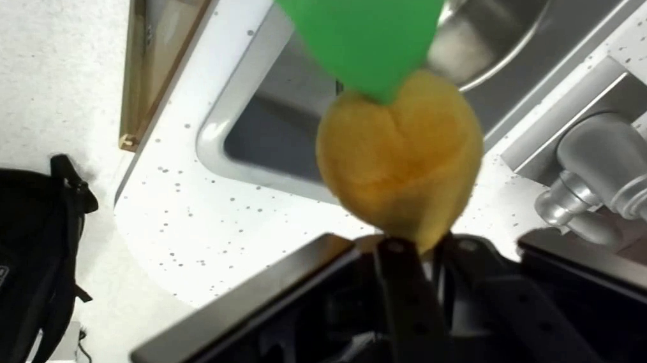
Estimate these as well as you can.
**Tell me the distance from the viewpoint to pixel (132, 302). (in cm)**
around 131.8 cm

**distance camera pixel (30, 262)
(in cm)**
around 83.2 cm

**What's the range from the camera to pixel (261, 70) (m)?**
around 0.229 m

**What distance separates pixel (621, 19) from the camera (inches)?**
around 10.2 in

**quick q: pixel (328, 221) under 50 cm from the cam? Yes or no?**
yes

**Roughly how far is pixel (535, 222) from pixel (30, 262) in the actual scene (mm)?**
around 823 mm

